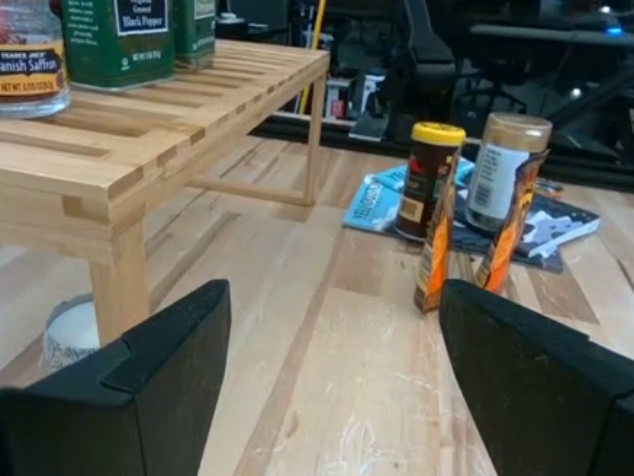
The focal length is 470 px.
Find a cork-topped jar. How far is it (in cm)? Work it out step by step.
Pixel: (515, 137)
Opposite edges: (489, 229), (522, 115)
Span in pixels = √((522 − 489)² + (229 − 115)²) = 119 px
Physical span ≈ 11.8 cm
Depth = focal length × physical span ÷ span in pixels = 470 × 11.8 ÷ 119 = 46.6 cm
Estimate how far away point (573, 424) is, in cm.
6.2
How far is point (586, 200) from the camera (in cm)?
63.9
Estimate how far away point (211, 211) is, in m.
0.531
